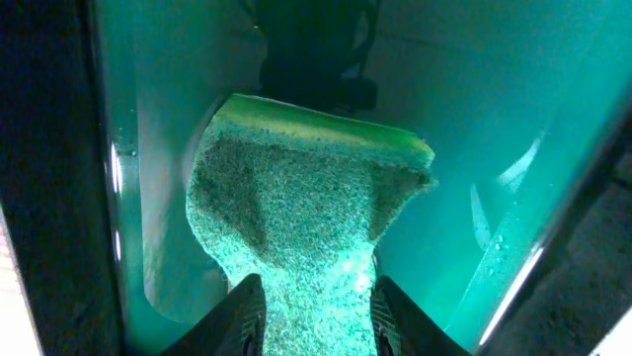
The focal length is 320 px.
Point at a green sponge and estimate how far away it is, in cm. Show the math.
Location: (308, 176)
Edge pixels: (187, 208), (372, 251)
Apparent size = √((372 - 187)² + (251 - 208)²) = 190 px
True size ≈ 5.8 cm
Depth = focal length × true size / apparent size = 320 × 5.8 / 190 = 9.8 cm
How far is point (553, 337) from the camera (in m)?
0.128
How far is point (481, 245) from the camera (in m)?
0.136
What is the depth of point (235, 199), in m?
0.094
